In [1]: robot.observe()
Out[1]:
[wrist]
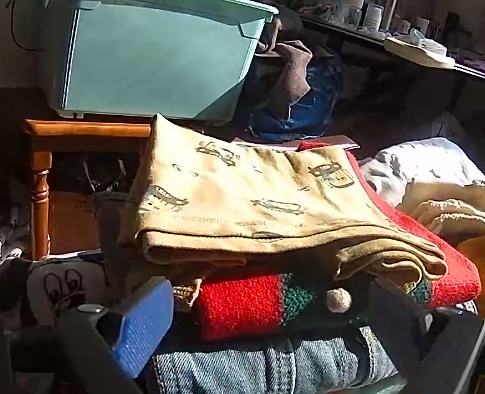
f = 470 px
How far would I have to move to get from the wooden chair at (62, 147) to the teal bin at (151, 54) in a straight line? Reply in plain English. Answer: Measured in 3D, the distance from the wooden chair at (62, 147) to the teal bin at (151, 54) is 10.3 in.
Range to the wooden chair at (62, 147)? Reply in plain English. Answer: Looking through the camera, the wooden chair at (62, 147) is about 35.1 in away.
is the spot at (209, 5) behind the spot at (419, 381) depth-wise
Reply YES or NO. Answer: YES
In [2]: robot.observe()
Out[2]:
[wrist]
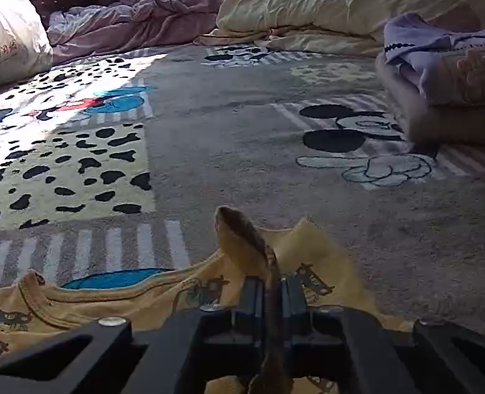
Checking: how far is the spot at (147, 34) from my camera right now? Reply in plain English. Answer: Measured from the camera, the spot at (147, 34) is 50.0 in away.
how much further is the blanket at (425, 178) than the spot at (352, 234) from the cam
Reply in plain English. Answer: The difference in camera distance, the blanket at (425, 178) minus the spot at (352, 234), is 2.7 in.
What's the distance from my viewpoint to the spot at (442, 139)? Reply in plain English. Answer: The picture puts the spot at (442, 139) at a depth of 18.5 in.
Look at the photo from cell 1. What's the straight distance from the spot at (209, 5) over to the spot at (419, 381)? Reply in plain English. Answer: The direct distance between the spot at (209, 5) and the spot at (419, 381) works out to 37.2 in.
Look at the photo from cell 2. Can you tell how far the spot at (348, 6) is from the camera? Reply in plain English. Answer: The camera is separated from the spot at (348, 6) by 36.5 in.
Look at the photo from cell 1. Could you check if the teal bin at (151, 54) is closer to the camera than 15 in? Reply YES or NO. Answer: NO
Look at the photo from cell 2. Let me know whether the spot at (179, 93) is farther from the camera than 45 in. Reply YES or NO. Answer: NO
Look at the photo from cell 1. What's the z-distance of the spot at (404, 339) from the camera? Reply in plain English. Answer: The spot at (404, 339) sits 4.3 in from the camera.
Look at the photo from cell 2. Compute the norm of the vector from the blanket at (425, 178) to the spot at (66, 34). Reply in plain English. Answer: In the real scene, the blanket at (425, 178) and the spot at (66, 34) are separated by 45.7 in, point to point.
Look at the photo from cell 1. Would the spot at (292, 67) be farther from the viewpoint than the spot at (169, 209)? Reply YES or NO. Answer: YES
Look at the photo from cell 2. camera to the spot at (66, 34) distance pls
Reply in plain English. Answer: The depth of the spot at (66, 34) is 48.3 in.
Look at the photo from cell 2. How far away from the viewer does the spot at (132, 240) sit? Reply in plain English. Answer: The distance between the camera and the spot at (132, 240) comes out to 13.8 in.
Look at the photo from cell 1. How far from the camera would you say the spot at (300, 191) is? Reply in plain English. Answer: The spot at (300, 191) lies at roughly 12.0 in from the camera.
